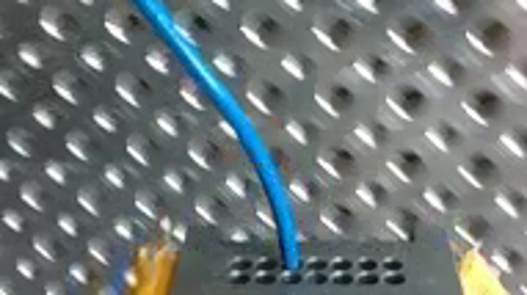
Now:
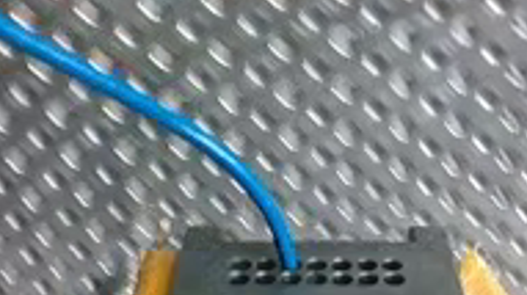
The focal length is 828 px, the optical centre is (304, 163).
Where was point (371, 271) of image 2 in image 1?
on the gripper
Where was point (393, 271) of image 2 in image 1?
on the gripper
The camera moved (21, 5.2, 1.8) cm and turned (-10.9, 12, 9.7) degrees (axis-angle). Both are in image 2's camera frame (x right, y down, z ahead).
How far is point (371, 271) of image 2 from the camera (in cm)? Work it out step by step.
Same point in image 1: it moves with the camera, so can't triangulate
Depth by eye ≈ 12.0 cm
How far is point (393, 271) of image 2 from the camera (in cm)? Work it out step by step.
Same point in image 1: it moves with the camera, so can't triangulate
Depth by eye ≈ 12.0 cm
